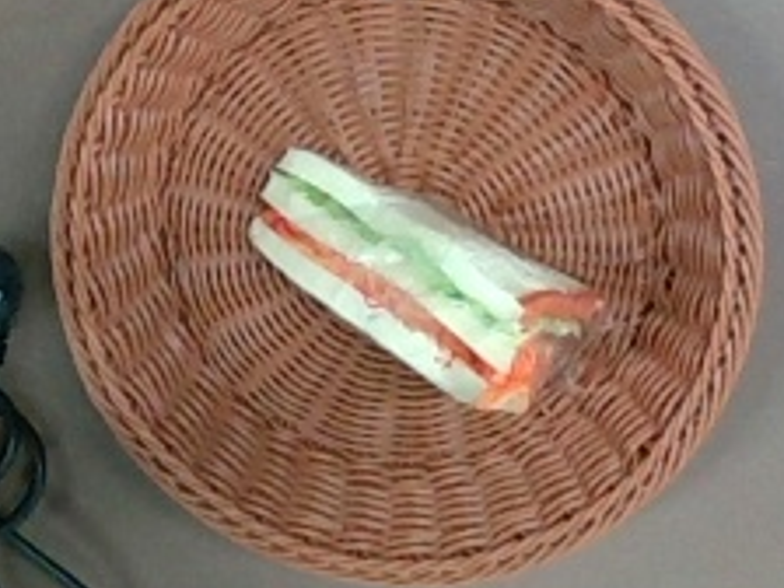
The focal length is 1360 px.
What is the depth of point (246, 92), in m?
0.586
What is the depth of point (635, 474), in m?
0.576
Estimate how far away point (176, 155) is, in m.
0.593
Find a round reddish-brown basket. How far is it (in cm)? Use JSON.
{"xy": [453, 47], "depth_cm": 57.7}
